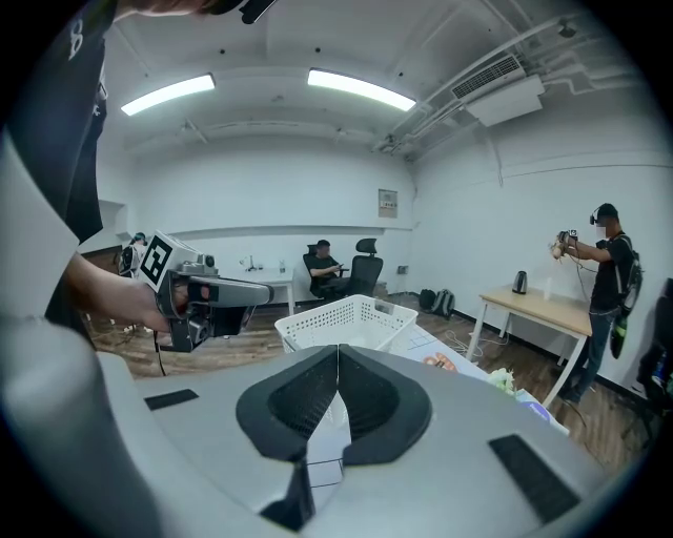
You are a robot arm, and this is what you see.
Query: Need depth of the small poster at 388,202 from the camera.
Result: 2.97 meters
Query: Need depth of the walls at 273,200 from the camera.
Result: 2.42 meters
Query: Need depth of pixel 308,163 from the camera.
Result: 2.45 meters
Query: Need depth of pixel 440,245 from the camera.
Result: 2.63 meters
